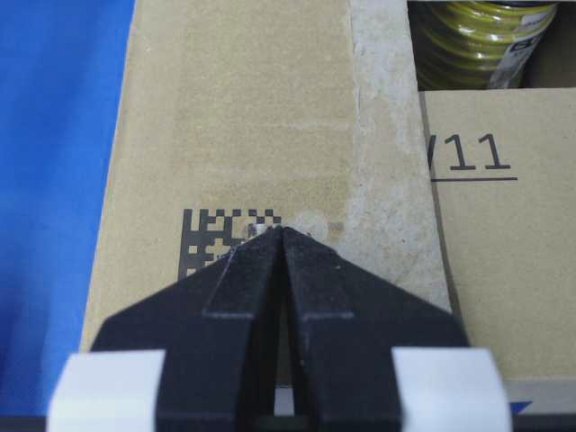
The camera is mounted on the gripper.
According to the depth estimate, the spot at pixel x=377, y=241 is 16 cm from the camera.
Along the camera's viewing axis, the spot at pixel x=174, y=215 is 16 cm out.
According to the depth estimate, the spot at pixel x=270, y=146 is 17 cm from the camera.
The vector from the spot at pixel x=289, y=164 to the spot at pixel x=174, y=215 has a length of 4 cm.
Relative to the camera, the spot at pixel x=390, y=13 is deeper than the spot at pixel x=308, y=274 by 7 cm.
